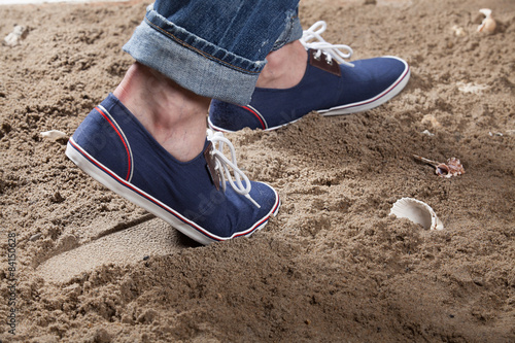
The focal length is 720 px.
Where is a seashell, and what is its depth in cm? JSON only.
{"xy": [416, 213], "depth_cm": 100.7}
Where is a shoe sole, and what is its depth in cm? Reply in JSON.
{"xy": [153, 202], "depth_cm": 89.1}
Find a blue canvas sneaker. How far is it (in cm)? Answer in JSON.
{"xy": [171, 176], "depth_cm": 89.3}
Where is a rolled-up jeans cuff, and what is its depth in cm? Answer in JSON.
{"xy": [193, 61], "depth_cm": 81.5}
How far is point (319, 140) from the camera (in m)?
1.15
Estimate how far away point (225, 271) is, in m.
0.90
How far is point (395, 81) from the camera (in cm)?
125.7
